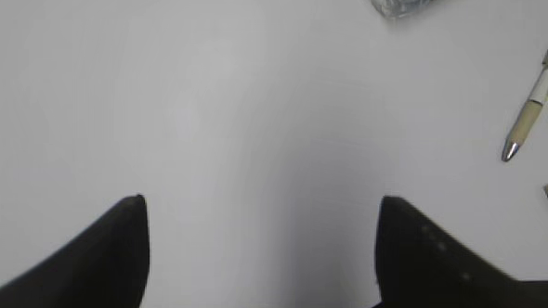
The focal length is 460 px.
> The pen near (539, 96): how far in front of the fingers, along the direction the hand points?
Roughly 9.6 in.
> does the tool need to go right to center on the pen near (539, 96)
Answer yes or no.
yes
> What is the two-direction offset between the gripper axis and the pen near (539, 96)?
8.8 in right and 1.8 in down.
